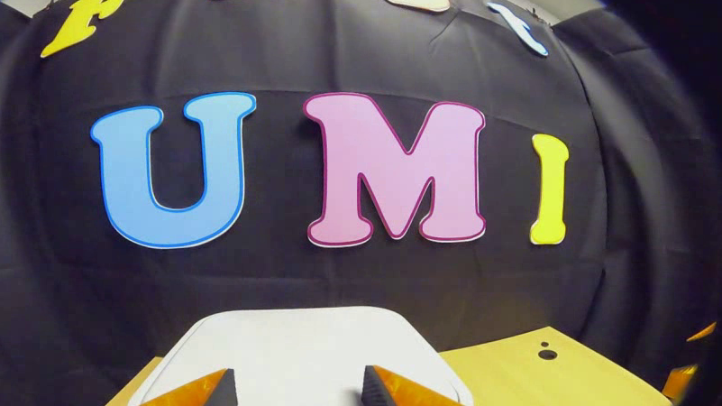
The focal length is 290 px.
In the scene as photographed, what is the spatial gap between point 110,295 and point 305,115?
1.966ft

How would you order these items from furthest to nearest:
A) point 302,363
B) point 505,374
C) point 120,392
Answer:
point 505,374 → point 120,392 → point 302,363

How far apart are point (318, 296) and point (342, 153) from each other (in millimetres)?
306

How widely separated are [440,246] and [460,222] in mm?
69

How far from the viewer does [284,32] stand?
0.47 m

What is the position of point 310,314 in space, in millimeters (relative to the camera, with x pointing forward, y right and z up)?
(269, -49, -128)

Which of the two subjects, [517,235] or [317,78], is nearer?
[317,78]

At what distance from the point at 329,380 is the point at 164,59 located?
25.44 inches

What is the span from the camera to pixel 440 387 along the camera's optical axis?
0.477 ft

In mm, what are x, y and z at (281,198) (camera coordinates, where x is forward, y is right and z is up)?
(492, -138, 12)

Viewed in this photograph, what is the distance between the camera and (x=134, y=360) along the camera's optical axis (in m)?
0.44

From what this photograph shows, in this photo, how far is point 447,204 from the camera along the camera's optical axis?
0.55 meters

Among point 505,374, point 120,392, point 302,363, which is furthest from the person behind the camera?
point 505,374

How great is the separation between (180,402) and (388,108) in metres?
0.55

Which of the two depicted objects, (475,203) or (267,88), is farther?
(475,203)

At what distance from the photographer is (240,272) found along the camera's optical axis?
19.27 inches

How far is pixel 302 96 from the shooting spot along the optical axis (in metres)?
0.48

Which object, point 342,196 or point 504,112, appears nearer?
point 342,196

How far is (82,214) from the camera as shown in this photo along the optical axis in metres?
0.39

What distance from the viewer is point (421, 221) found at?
0.54 metres

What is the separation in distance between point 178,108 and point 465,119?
551 millimetres

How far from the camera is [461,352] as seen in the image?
59.8cm

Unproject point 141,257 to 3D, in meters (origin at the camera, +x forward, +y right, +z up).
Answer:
(0.435, -0.427, -0.107)
